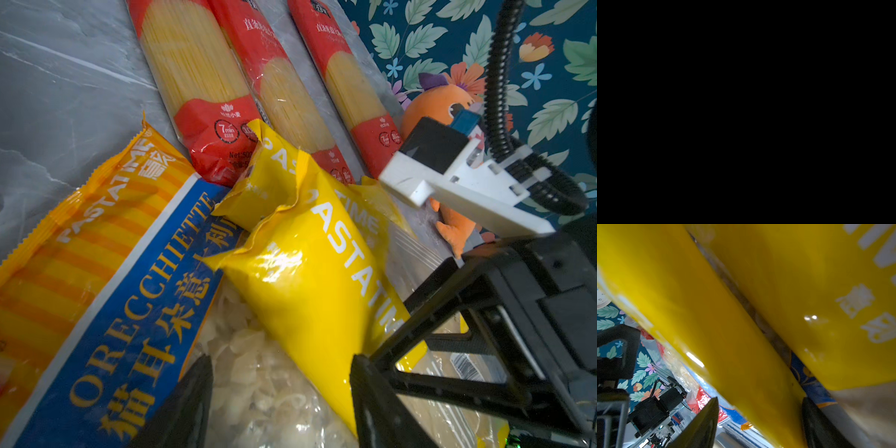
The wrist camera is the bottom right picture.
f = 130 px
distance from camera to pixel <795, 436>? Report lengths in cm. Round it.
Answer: 8 cm
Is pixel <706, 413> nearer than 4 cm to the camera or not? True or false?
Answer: false
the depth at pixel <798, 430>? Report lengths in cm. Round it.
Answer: 8 cm
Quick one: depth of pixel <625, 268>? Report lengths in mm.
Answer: 56 mm
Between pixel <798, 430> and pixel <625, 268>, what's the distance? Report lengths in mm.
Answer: 118 mm
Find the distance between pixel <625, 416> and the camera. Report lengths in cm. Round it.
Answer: 12 cm
